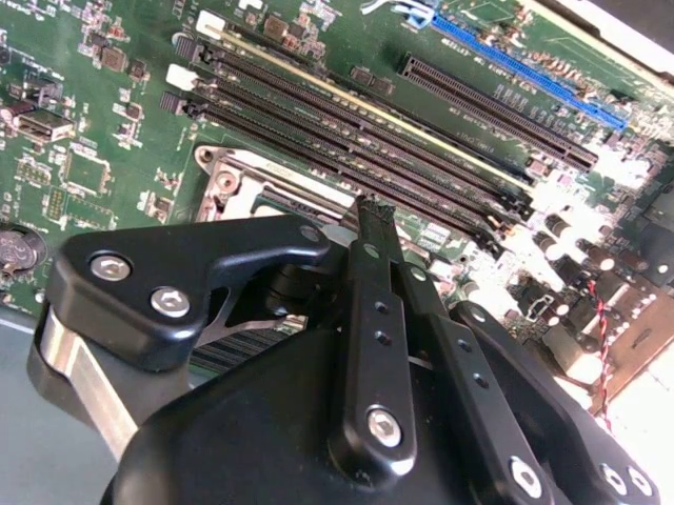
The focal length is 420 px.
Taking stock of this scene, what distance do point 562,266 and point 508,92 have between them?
0.090 m

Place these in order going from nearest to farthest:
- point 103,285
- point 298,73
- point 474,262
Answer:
point 103,285, point 298,73, point 474,262

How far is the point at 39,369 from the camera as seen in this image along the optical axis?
7.9 cm

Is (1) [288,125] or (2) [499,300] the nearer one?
(1) [288,125]

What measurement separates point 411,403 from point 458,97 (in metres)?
0.125

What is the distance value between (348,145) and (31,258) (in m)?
0.155

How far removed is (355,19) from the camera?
6.07 inches

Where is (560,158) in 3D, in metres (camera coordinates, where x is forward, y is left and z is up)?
(0.169, -0.092, 0.038)

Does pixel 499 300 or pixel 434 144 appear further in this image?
pixel 499 300

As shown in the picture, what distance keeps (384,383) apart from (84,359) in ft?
0.168

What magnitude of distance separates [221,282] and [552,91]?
0.143m

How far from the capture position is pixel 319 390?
73 millimetres

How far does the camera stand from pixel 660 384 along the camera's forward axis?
0.175 metres

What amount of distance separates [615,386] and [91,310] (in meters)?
0.217

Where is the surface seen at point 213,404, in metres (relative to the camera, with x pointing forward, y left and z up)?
(0.062, 0.018, -0.023)

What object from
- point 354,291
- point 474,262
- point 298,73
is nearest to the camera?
point 354,291

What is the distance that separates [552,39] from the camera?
10.4 cm

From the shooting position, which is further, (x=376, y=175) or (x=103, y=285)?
(x=376, y=175)

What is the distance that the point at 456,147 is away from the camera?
0.173 meters

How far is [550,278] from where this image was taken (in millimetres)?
204

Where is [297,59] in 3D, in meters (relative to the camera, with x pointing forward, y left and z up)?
(0.159, 0.015, 0.073)

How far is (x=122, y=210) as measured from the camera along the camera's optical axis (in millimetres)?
187

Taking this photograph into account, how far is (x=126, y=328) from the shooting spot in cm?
6.7
